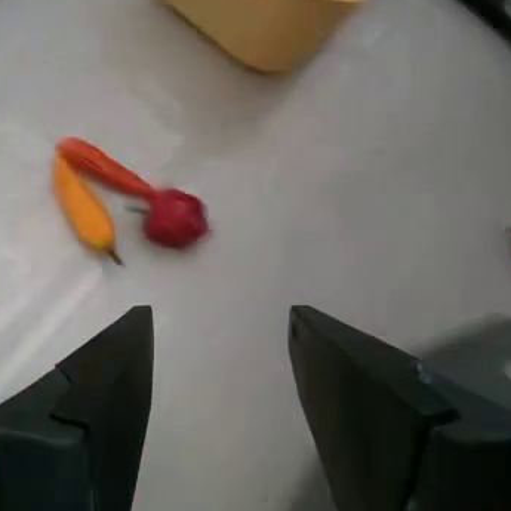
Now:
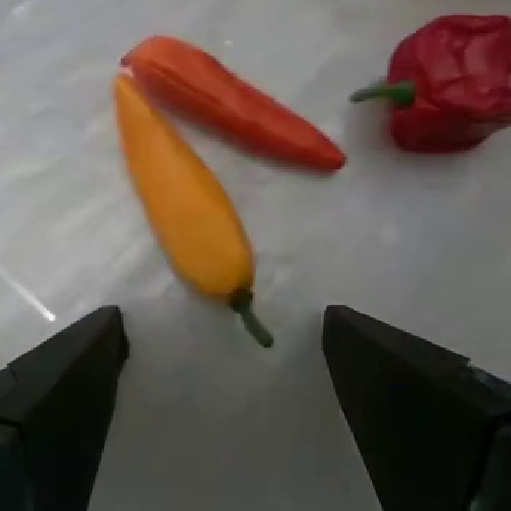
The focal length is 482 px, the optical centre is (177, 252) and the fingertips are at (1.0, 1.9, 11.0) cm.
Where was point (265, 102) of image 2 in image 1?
[119, 168]
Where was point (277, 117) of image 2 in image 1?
[124, 174]
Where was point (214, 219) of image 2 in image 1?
[96, 214]
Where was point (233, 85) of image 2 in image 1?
[105, 160]
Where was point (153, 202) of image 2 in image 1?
[70, 208]
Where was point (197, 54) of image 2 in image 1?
[89, 146]
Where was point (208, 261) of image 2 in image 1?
[94, 233]
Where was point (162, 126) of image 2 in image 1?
[74, 176]
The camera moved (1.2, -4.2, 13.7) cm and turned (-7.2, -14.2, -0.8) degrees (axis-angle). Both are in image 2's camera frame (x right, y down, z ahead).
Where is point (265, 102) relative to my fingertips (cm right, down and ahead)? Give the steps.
Same point in image 1: (119, 168)
Lens distortion: small, but the point shifts too little to triangulate reliably
Depth ≈ 10.6 cm
Right of the camera = (x − centre x) × depth ÷ focal length = (265 − 177) × 10.6 ÷ 482 = 1.9 cm
Down from the camera = (y − centre y) × depth ÷ focal length = (102 − 252) × 10.6 ÷ 482 = -3.3 cm
Offset = (right, down, depth) − fingertips = (1.9, -3.3, 10.6) − (1.0, 1.9, 11.0) = (0.9, -5.2, -0.4) cm
If I closed now, would that point be between the fingertips? no
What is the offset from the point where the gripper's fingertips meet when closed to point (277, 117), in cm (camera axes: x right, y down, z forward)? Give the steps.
Same point in image 1: (124, 174)
Lens distortion: small, but the point shifts too little to triangulate reliably
Depth ≈ 10.6 cm
Right of the camera = (x − centre x) × depth ÷ focal length = (277 − 177) × 10.6 ÷ 482 = 2.2 cm
Down from the camera = (y − centre y) × depth ÷ focal length = (117 − 252) × 10.6 ÷ 482 = -3.0 cm
Offset = (right, down, depth) − fingertips = (2.2, -3.0, 10.6) − (1.0, 1.9, 11.0) = (1.2, -4.9, -0.4) cm
If I closed now, would that point be between the fingertips? no
